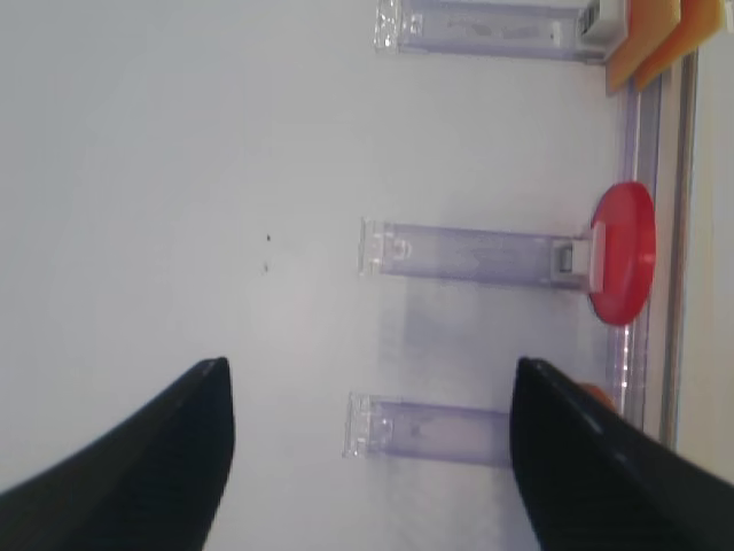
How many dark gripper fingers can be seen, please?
Two gripper fingers
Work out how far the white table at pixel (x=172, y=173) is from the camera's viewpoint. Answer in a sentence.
The white table at pixel (x=172, y=173) is at a depth of 38.5 centimeters.
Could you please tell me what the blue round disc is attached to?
The round disc is actually red, and it is attached to a small white piece at the end of a clear plastic strip.
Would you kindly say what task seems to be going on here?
The gripper seems to be getting ready to pick up or place one of the flat, colourful pieces at the clear plastic holder.
